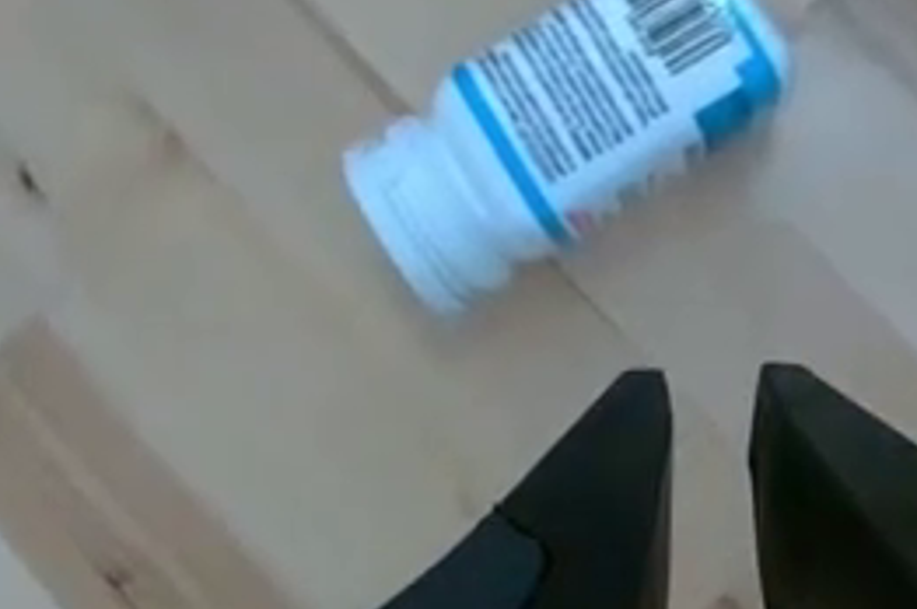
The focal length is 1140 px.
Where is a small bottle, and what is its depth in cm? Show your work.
Position in the image: (579, 113)
Opposite edges: (383, 240), (753, 0)
Size in pixels = √((753 − 383)² + (240 − 0)²) = 441 px
Actual size ≈ 8.2 cm
Depth = focal length × actual size ÷ size in pixels = 1140 × 8.2 ÷ 441 = 21.2 cm
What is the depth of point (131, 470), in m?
0.254
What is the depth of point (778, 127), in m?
0.253
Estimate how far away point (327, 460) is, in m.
0.251
